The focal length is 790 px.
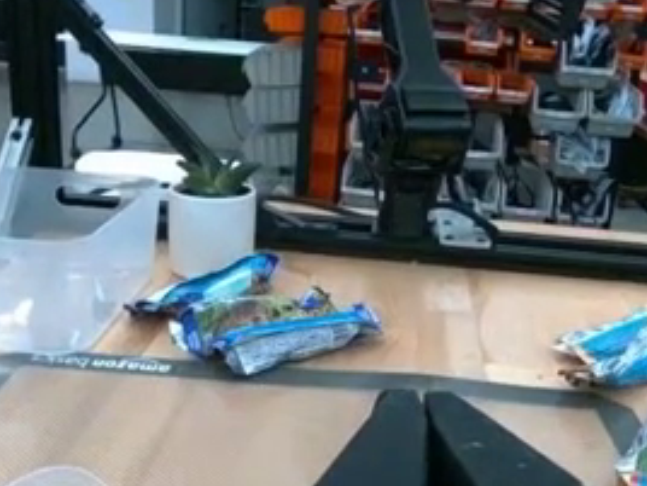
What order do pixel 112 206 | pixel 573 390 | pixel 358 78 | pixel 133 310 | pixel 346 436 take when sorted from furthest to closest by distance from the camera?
pixel 358 78 → pixel 112 206 → pixel 133 310 → pixel 573 390 → pixel 346 436

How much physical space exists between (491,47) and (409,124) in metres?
1.686

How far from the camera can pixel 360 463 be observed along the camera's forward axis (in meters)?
0.079

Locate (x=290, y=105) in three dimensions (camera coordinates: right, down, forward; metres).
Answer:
(-0.118, -0.501, 2.908)

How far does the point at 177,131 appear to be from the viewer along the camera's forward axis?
748mm

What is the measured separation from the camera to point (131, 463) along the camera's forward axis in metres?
0.424

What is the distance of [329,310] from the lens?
59.7cm

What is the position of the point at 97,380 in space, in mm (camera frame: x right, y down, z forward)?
(-146, 89, 505)

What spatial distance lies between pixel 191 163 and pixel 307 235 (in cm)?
13.3

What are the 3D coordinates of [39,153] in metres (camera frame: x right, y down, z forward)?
(-0.279, -0.087, 0.782)

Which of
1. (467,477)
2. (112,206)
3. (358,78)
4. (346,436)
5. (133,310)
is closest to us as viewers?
(467,477)

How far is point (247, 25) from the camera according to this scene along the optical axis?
4476 mm

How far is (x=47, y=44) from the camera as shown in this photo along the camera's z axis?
29.73 inches

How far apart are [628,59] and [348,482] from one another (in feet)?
7.981

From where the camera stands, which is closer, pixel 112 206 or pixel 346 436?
pixel 346 436

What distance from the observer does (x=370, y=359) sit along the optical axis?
1.839 feet

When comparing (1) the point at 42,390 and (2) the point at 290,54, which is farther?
(2) the point at 290,54

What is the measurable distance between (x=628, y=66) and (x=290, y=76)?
117.5 centimetres

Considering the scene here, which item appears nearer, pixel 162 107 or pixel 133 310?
pixel 133 310

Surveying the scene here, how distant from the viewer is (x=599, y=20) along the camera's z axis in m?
2.178

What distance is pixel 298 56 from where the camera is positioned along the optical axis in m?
2.844

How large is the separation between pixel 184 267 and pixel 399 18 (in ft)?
1.009

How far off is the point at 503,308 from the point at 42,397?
380 mm
